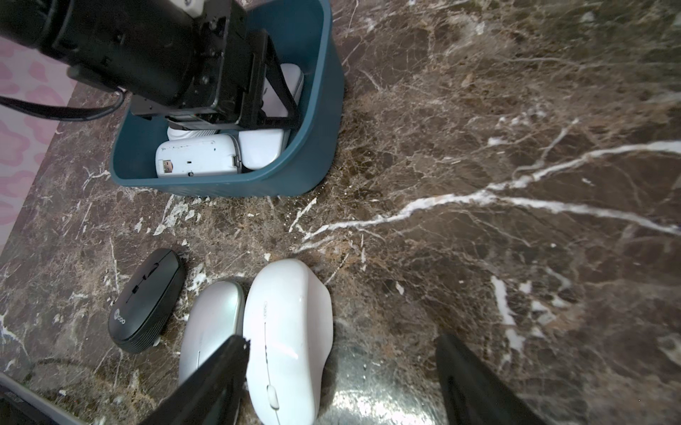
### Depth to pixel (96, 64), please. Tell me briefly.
Looks like 123 mm.

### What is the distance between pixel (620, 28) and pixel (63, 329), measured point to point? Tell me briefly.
My estimate is 630 mm.

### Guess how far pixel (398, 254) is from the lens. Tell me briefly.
Depth: 177 mm.

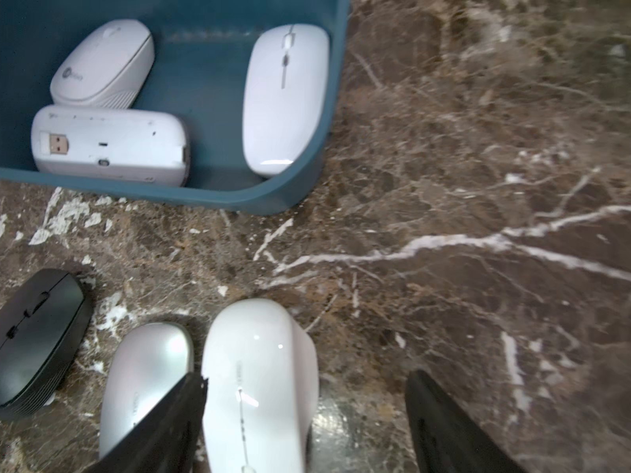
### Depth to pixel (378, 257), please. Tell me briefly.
Looks like 177 mm.

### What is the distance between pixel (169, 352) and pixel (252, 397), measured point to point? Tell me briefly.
My estimate is 64 mm.

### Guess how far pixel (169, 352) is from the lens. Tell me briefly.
Depth: 162 mm.

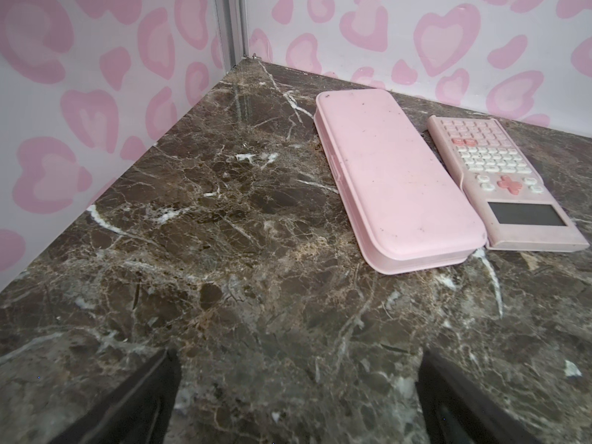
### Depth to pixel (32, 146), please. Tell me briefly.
Looks like 206 mm.

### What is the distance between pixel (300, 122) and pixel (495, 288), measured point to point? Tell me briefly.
My estimate is 243 mm.

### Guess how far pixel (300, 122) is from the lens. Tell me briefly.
Depth: 298 mm.

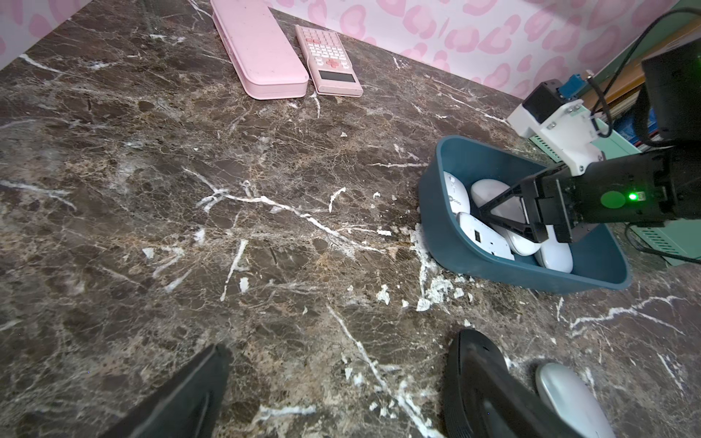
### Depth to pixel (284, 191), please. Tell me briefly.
Looks like 278 mm.

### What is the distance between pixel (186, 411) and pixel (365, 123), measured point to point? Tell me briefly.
My estimate is 373 mm.

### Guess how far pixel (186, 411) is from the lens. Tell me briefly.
Depth: 69 mm.

